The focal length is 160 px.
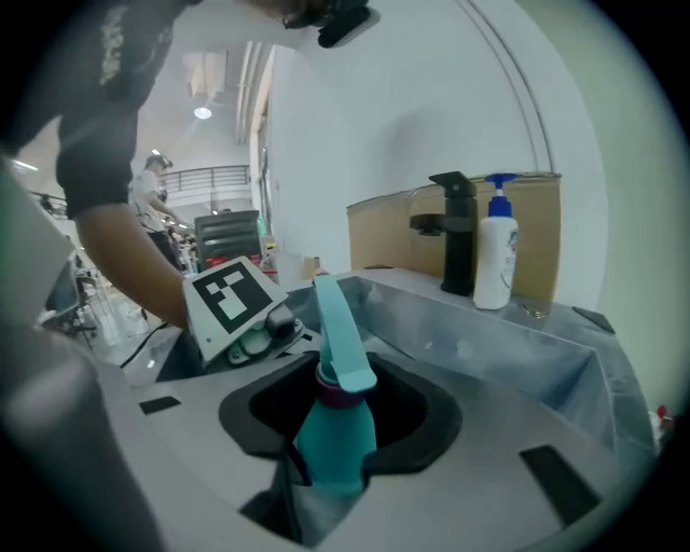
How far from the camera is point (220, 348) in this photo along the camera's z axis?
99 mm

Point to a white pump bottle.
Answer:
[495, 259]

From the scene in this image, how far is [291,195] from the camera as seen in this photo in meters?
1.10

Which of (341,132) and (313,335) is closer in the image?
(313,335)

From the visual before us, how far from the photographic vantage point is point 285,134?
1.08 meters

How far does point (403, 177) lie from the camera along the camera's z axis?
1.272ft

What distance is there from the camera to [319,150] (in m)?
0.71

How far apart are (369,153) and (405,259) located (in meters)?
0.37

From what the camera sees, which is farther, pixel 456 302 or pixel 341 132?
pixel 341 132

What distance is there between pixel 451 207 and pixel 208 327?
31.9 cm

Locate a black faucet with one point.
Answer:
[458, 233]

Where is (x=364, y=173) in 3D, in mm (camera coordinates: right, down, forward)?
(77, -338, 499)

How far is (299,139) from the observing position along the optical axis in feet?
2.90

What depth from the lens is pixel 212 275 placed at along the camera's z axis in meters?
0.12

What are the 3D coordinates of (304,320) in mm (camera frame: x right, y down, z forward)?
(-78, 100, 324)

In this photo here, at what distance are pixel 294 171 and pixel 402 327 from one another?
1165 millimetres

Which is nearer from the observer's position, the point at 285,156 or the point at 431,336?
the point at 431,336

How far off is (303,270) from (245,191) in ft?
14.73

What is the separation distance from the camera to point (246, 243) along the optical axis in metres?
1.11
